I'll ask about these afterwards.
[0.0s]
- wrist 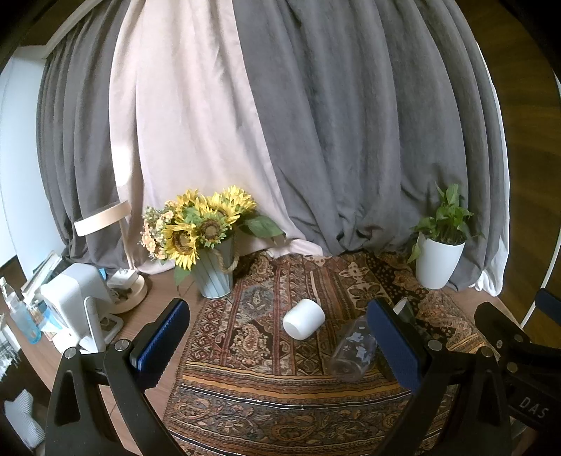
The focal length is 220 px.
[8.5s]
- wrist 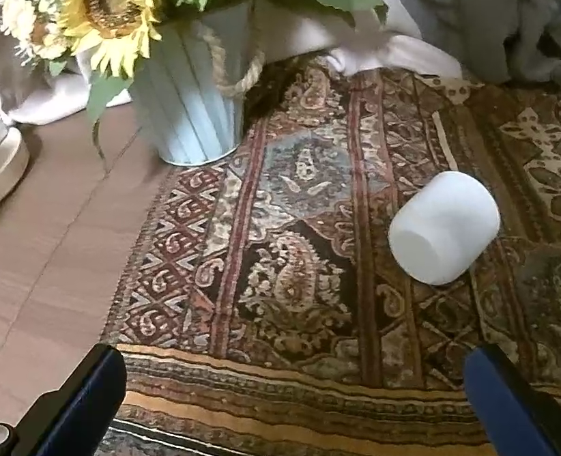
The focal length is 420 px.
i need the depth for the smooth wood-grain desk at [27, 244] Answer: It's 37 cm away.
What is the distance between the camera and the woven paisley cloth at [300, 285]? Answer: It's roughly 31 cm from the lens.
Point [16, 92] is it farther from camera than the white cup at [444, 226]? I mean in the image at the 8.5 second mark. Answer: Yes
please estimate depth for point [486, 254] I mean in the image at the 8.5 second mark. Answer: 32 cm or so.
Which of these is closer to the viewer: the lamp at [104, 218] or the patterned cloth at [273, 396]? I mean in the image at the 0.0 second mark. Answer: The patterned cloth is closer.
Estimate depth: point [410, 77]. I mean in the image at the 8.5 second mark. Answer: Approximately 48 cm.
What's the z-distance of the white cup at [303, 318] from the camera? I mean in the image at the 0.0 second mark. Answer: I'd estimate 39 cm.
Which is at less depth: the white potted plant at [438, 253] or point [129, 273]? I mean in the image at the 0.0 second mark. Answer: The nearer one is the white potted plant at [438, 253].
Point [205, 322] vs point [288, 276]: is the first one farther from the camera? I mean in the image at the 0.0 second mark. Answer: No
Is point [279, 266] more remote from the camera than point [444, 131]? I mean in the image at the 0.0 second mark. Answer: Yes
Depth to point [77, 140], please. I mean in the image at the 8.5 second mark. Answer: About 49 cm.
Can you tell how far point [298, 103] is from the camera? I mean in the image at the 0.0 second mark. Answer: It's about 41 cm away.
